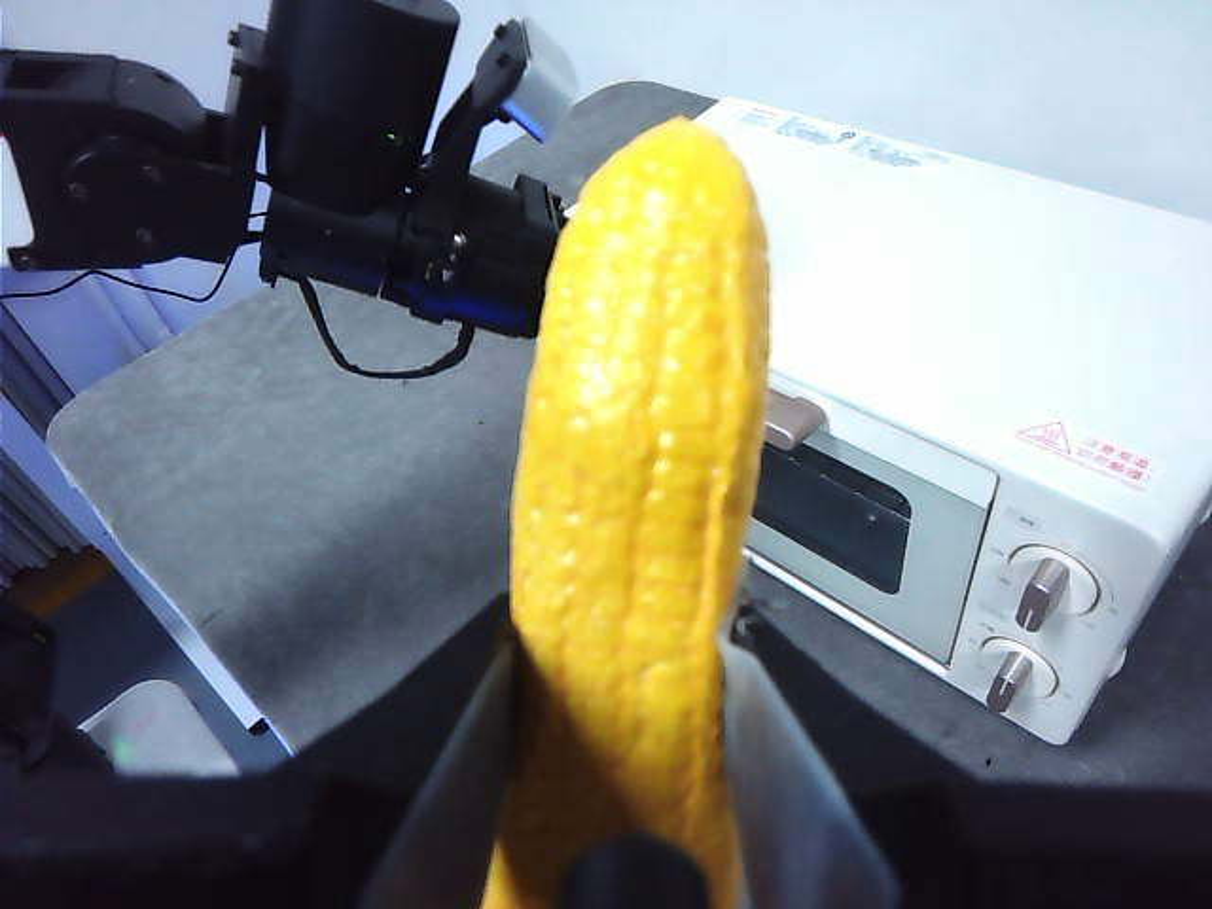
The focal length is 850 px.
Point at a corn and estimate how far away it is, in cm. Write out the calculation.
Location: (641, 427)
Opposite edges: (614, 833), (653, 130)
Size in the image = sqrt((653 - 614)^2 + (833 - 130)^2) = 704 px
True size ≈ 9.4 cm
Depth = focal length * true size / size in the image = 850 * 9.4 / 704 = 11.3 cm
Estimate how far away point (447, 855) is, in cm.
9.0
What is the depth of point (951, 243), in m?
0.444
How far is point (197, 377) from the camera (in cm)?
77.5
